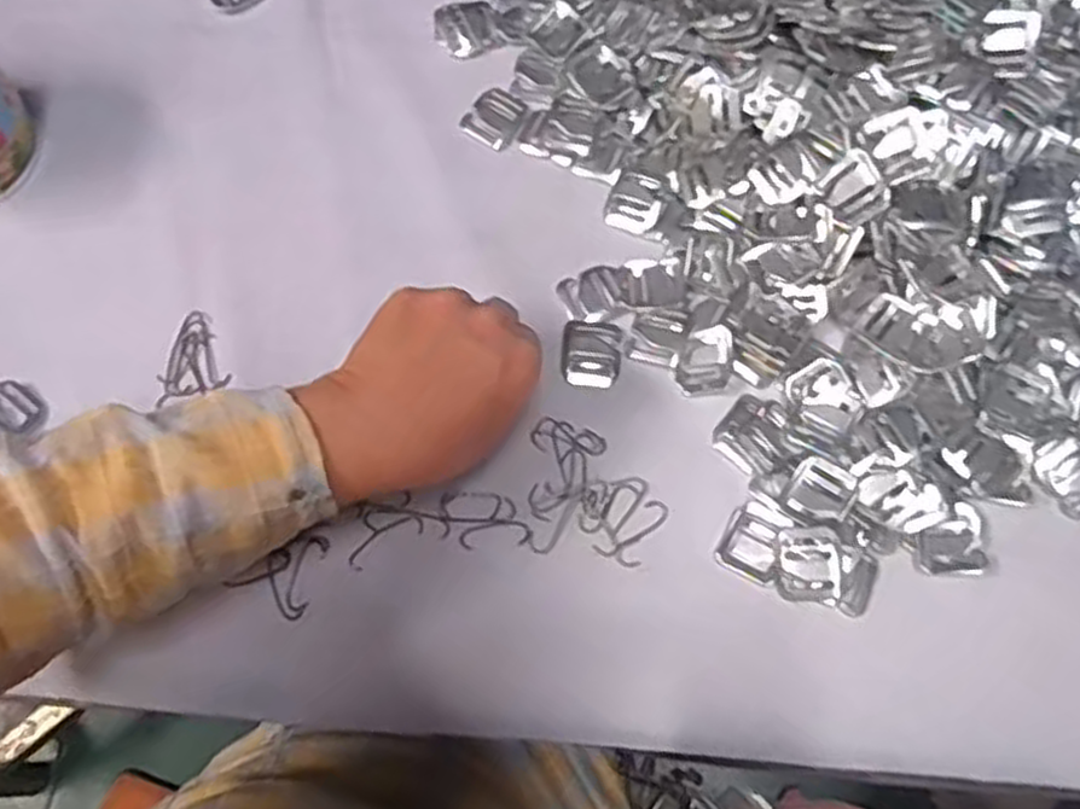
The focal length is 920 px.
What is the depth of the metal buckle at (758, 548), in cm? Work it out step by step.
Opposite edges: (772, 510), (739, 575)
Real size: about 3.5 cm
Apparent size = sqrt((772 - 739)^2 + (575 - 510)^2) = 73 px
Depth = focal length * real size / apparent size = 920 * 3.5 / 73 = 44.1 cm
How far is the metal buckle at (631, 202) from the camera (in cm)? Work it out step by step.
Opposite edges: (647, 174), (625, 232)
Real size: about 3.4 cm
Apparent size = sqrt((647 - 625)^2 + (232 - 174)^2) = 62 px
Depth = focal length * real size / apparent size = 920 * 3.4 / 62 = 50.5 cm
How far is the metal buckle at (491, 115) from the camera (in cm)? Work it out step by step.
Opposite edges: (472, 104), (519, 133)
Real size: about 3.2 cm
Apparent size = sqrt((519 - 472)^2 + (133 - 104)^2) = 55 px
Depth = focal length * real size / apparent size = 920 * 3.2 / 55 = 53.5 cm
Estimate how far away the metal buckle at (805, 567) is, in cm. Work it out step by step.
Opposite edges: (811, 527), (811, 603)
Real size: about 3.6 cm
Apparent size = 603 - 527 = 76 px
Depth = focal length * real size / apparent size = 920 * 3.6 / 76 = 43.6 cm
